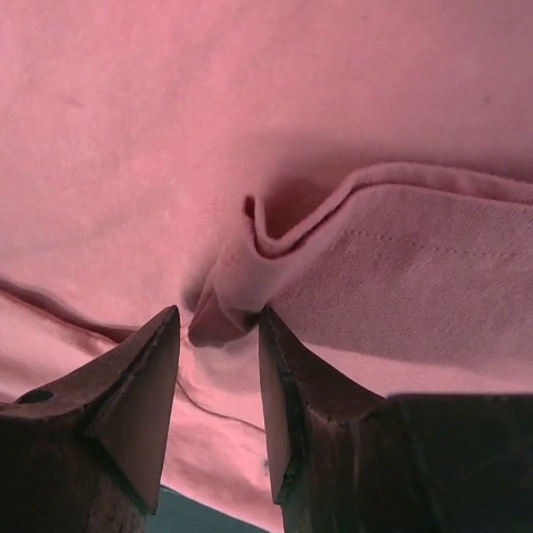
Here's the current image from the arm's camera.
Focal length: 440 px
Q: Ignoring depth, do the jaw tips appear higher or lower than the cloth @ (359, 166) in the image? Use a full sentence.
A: The jaw tips are lower in the image.
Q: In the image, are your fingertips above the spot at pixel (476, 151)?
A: No.
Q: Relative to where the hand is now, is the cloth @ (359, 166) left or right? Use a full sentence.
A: To line up with the cloth @ (359, 166), the gripper must shift right.
